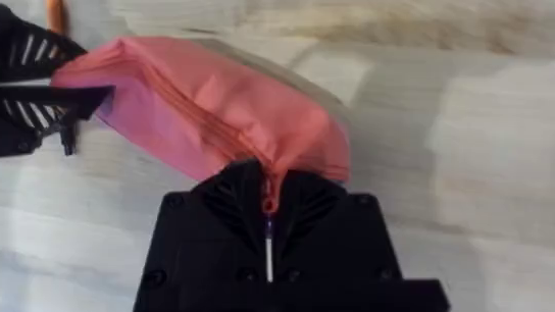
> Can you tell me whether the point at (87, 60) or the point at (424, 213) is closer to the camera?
point at (87, 60)
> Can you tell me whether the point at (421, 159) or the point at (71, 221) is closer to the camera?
point at (421, 159)
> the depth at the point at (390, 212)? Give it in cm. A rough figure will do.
30
